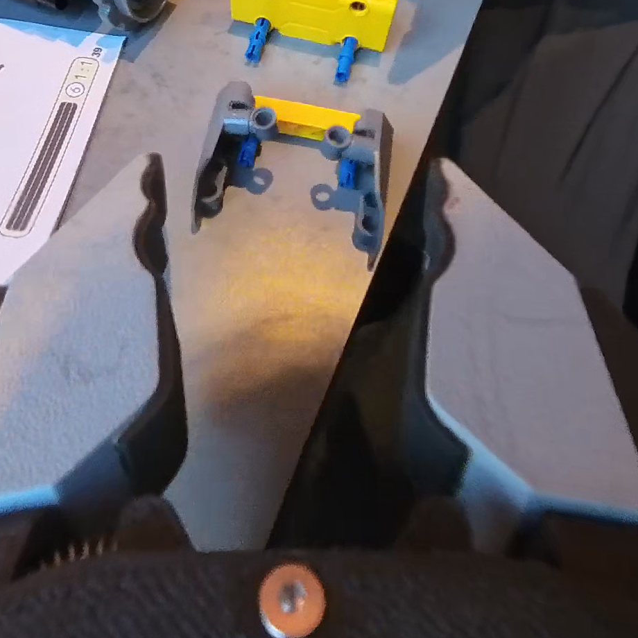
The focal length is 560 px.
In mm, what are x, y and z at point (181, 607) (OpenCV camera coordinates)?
(-12, 24, 55)

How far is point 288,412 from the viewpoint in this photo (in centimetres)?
15.6

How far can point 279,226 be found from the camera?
0.169 m

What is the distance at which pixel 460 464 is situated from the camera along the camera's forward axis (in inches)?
2.89

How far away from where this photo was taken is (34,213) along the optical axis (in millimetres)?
159

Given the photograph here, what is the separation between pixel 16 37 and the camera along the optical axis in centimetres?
17.5

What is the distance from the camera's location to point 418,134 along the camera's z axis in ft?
0.599

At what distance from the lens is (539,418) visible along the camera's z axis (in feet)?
0.246

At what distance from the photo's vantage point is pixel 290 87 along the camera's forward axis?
0.182 m

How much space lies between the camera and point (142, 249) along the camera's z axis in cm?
9.9
